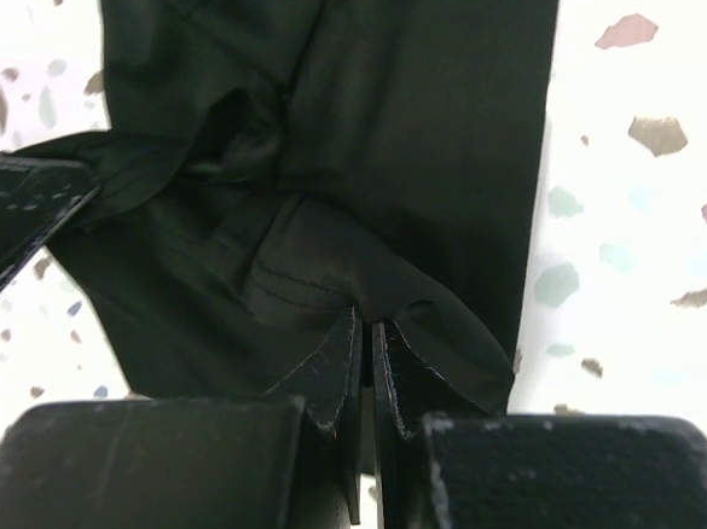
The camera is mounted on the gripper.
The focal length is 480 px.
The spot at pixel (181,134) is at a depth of 0.237 meters.
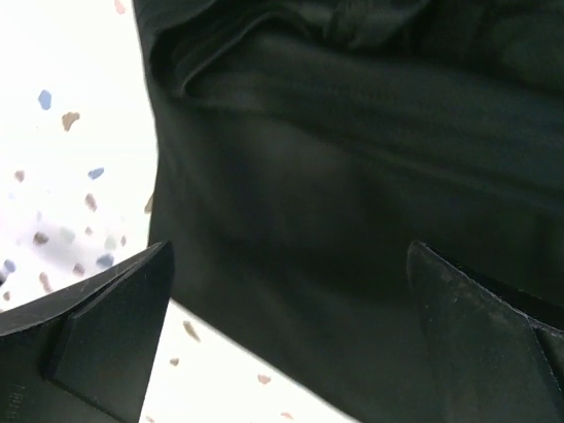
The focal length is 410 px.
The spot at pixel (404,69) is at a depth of 0.136 meters.
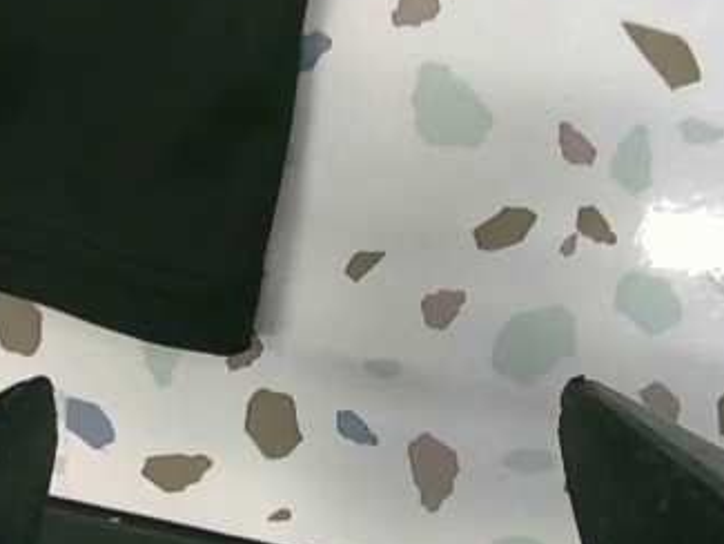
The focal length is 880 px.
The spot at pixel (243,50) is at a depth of 0.189 meters.
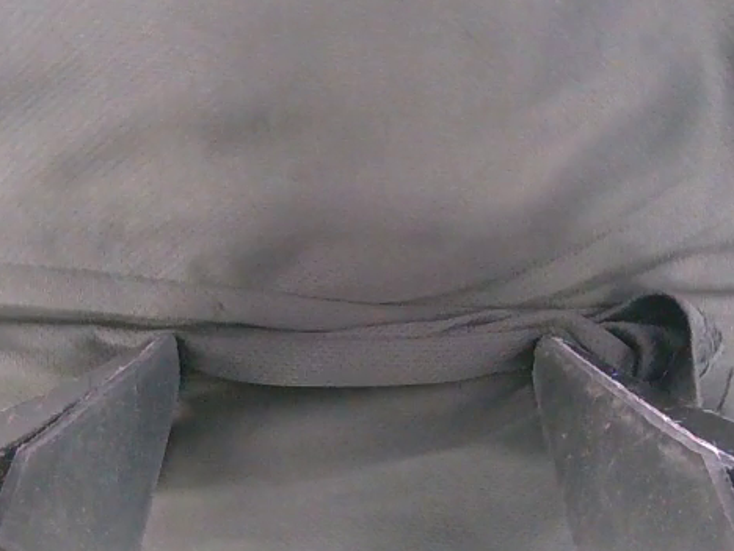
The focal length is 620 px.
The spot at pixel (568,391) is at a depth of 0.126 meters.
